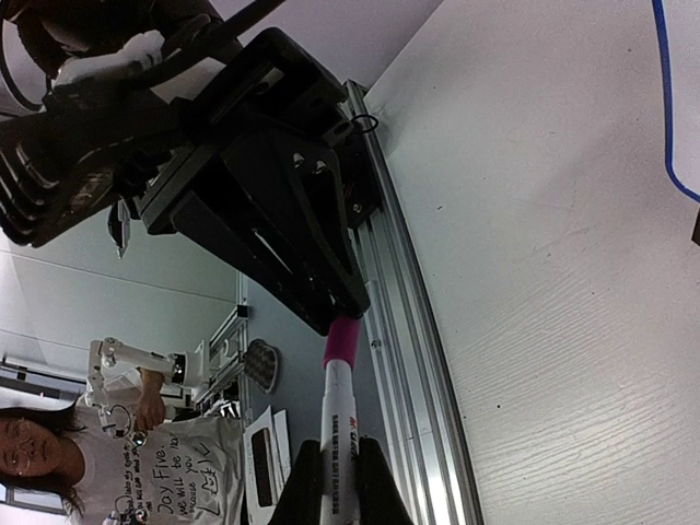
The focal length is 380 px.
Q1. Of the surface at [232, 511] and the surface at [576, 429], which sits deeper in the scene?
A1. The surface at [232, 511], by depth.

Q2. Distance of the surface at [63, 304] from the lens?
A2. About 194.2 cm.

Q3. Let me know the depth of the surface at [496, 399].
A3. The camera is 31.0 cm from the surface at [496, 399].

Q4. Find the distance between the surface at [254, 306] and the camera.
A4. It's 85.5 cm away.

Q5. Does the surface at [376, 266] fall at a range of less than 100 cm from the camera? (yes/no)
A5. yes

Q6. please estimate depth for the surface at [623, 58]
A6. It's roughly 24.3 cm from the lens.

Q7. Can you measure the surface at [376, 266] to the surface at [496, 399]?
A7. 23.8 cm or so.

